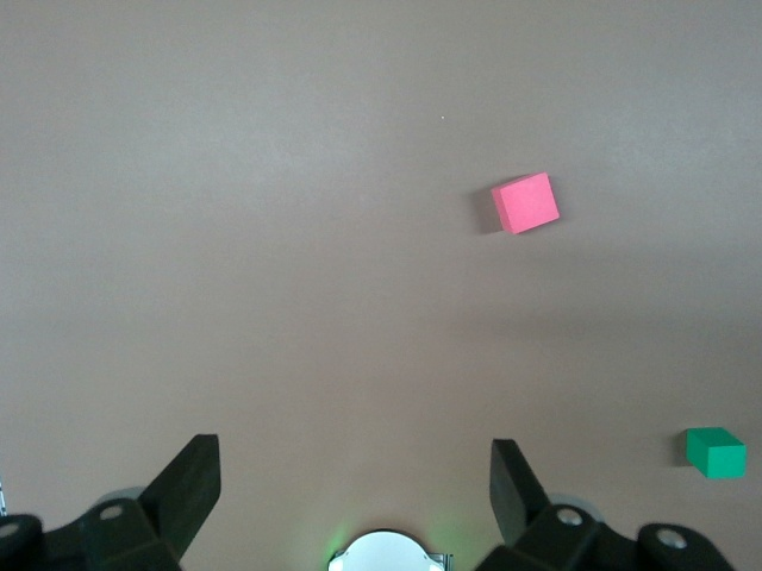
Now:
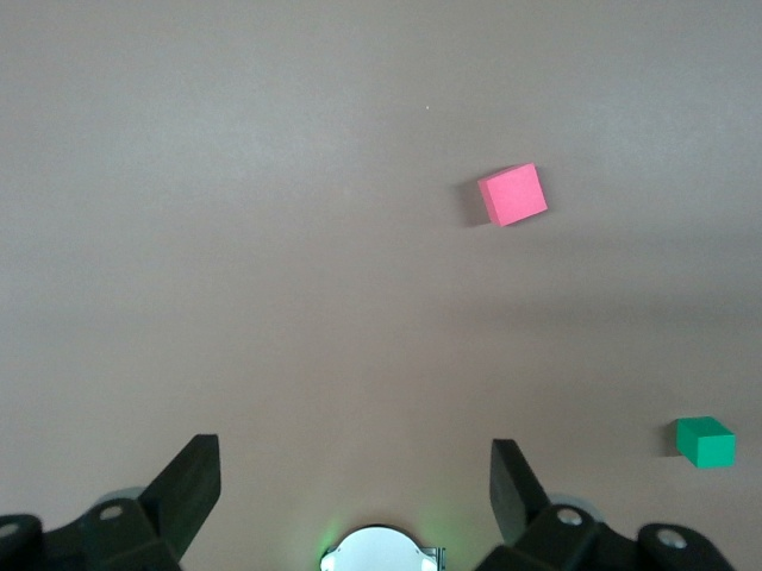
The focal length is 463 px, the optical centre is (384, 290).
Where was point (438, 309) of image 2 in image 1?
[450, 315]
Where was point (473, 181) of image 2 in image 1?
[486, 189]
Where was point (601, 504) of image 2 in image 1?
[610, 514]
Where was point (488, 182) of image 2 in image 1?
[501, 191]
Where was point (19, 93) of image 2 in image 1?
[49, 99]
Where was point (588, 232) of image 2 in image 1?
[600, 241]
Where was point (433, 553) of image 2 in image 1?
[441, 559]
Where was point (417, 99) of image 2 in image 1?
[433, 109]
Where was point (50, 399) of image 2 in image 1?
[66, 397]
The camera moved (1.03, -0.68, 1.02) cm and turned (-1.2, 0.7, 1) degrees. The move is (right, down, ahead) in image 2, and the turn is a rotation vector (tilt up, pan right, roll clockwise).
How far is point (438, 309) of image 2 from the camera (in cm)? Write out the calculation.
Same point in image 1: (450, 315)
Lens distortion: small
With the camera's turn undone = (450, 315) rotated by (1.2, -0.7, -1) degrees = (445, 304)
Disparity in x = 445 - 438 = 7 px, too small to triangulate
Depth ≈ 65.2 cm
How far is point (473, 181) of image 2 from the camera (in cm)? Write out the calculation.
Same point in image 1: (486, 189)
Lens distortion: small
With the camera's turn undone = (486, 189) rotated by (1.2, -0.7, -1) degrees = (479, 177)
Disparity in x = 479 - 473 = 6 px, too small to triangulate
Depth ≈ 61.0 cm
